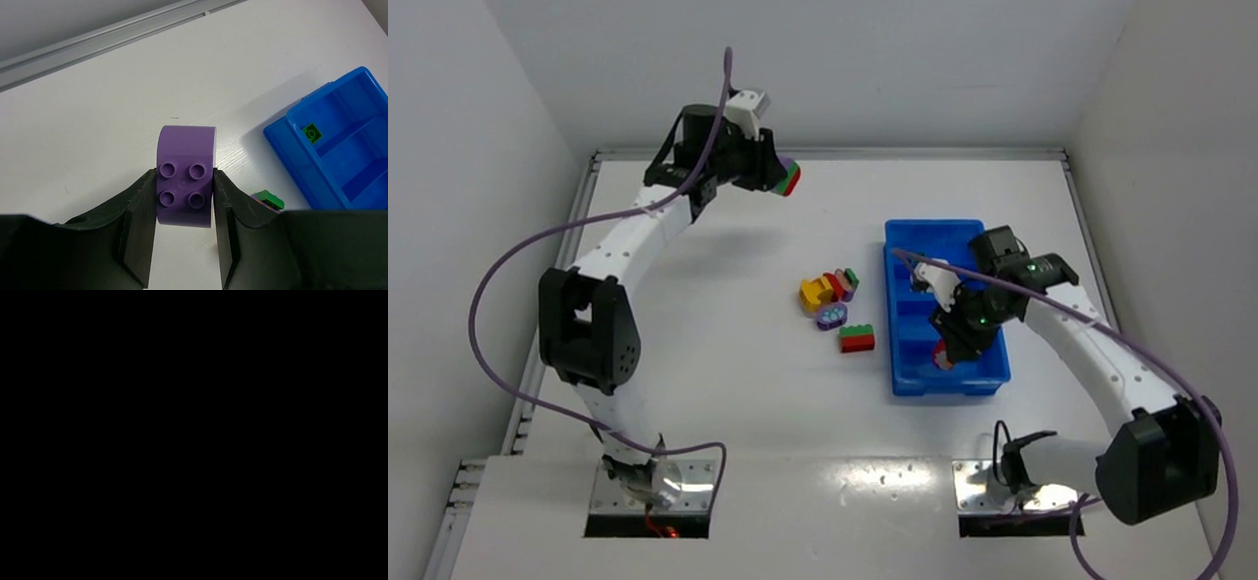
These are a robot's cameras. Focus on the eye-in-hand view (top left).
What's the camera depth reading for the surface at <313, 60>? The surface at <313, 60> sits about 0.493 m away.
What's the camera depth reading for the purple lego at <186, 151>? The purple lego at <186, 151> sits about 0.131 m away.
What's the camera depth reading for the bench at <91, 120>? The bench at <91, 120> sits about 0.364 m away.
